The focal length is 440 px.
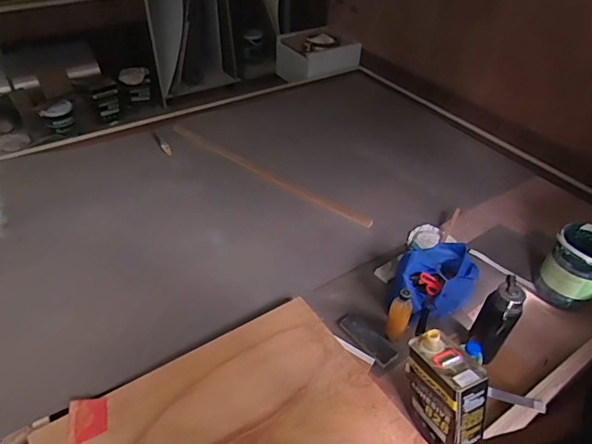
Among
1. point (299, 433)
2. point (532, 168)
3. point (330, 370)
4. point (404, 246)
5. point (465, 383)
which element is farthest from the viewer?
point (532, 168)

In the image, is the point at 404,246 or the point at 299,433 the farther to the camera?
the point at 404,246

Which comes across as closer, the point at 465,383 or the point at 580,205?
the point at 465,383

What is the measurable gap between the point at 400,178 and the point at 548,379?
0.900 metres

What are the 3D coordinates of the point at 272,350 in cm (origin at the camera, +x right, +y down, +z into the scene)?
(-5.9, 32.8, 112.3)

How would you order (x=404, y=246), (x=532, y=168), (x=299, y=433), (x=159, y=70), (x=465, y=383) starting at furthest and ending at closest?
(x=159, y=70), (x=532, y=168), (x=404, y=246), (x=299, y=433), (x=465, y=383)

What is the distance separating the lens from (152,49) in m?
2.544

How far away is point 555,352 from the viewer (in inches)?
47.27

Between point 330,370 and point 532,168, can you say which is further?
point 532,168

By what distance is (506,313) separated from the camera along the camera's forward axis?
103.3cm

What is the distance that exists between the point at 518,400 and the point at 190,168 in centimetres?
146.1

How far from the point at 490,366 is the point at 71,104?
234.4cm

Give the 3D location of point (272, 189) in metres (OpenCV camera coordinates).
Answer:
(-0.094, -0.131, 1.743)

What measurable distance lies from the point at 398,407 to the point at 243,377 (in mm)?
380

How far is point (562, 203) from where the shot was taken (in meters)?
1.530

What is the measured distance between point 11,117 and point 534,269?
105.88 inches

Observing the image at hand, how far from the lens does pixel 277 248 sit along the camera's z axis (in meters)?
1.859

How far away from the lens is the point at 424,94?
1951 mm

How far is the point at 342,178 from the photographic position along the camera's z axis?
1869 millimetres

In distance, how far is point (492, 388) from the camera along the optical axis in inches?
42.62

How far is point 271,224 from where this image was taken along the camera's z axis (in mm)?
1819

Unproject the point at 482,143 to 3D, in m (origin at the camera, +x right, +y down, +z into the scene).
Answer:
(0.763, -0.322, 1.799)

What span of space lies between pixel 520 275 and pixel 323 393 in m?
0.794
